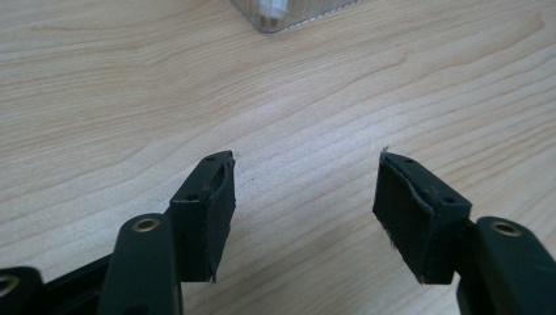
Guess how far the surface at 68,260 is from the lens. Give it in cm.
10.5

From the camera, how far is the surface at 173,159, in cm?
12.7

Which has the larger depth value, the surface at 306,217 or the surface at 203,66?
surface at 203,66

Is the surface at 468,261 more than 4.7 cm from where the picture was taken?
yes

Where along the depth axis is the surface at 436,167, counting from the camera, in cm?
14.0

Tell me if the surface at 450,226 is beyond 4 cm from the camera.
yes

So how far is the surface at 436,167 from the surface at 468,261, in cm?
8.5

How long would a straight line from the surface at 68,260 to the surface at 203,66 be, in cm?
10.7

